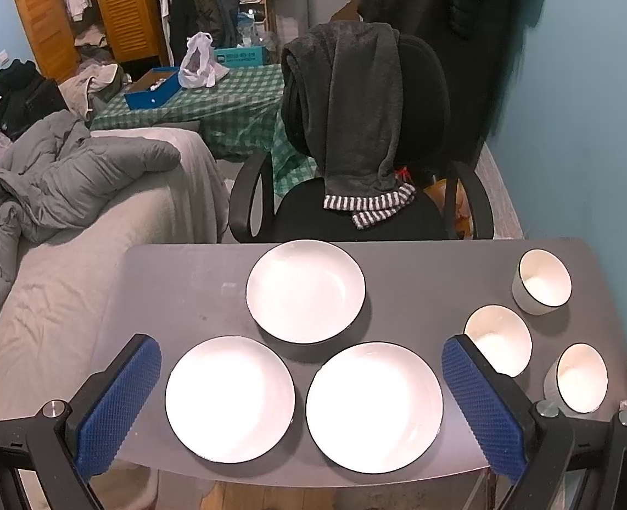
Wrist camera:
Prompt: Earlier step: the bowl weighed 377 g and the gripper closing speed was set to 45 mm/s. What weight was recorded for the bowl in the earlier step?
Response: The bowl's recorded weight was 377 g.

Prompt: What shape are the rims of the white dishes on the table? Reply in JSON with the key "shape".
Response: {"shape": "round"}

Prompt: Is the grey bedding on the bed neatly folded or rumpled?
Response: The grey bedding is lying rumpled on the bed.

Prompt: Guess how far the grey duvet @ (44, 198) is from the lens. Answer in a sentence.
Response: From the lens, the grey duvet @ (44, 198) is about 0.874 metres away.

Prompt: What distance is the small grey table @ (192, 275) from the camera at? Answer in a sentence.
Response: Looking through the camera, the small grey table @ (192, 275) is about 0.549 metres away.

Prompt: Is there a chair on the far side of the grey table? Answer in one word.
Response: Yes

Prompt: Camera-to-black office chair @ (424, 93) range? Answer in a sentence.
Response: The black office chair @ (424, 93) is at a depth of 0.759 metres.

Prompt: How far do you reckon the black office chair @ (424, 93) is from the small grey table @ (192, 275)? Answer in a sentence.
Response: The actual distance between the black office chair @ (424, 93) and the small grey table @ (192, 275) is close to 0.699 metres.

